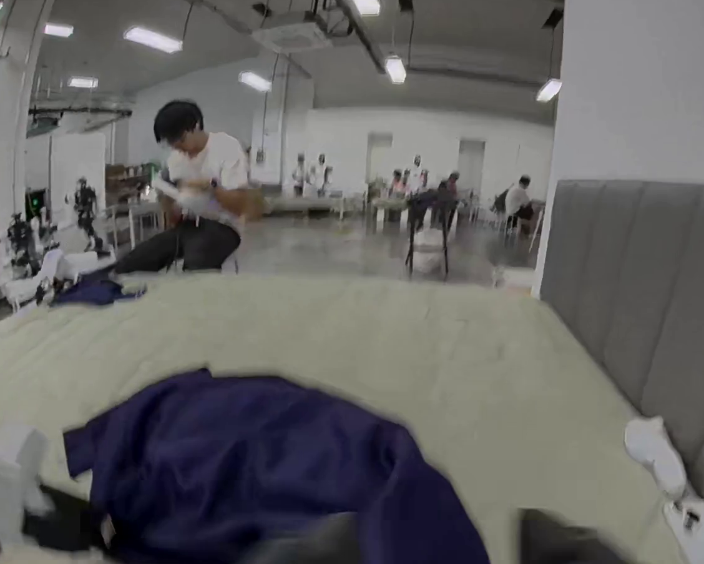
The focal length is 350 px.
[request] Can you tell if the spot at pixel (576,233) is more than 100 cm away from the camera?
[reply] No.
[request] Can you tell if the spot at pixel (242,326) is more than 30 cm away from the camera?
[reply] Yes.
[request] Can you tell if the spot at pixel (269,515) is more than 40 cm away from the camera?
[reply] No.
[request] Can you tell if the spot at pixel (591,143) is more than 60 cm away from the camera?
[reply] Yes.
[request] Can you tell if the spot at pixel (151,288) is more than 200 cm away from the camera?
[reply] No.
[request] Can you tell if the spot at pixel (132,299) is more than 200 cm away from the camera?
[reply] No.
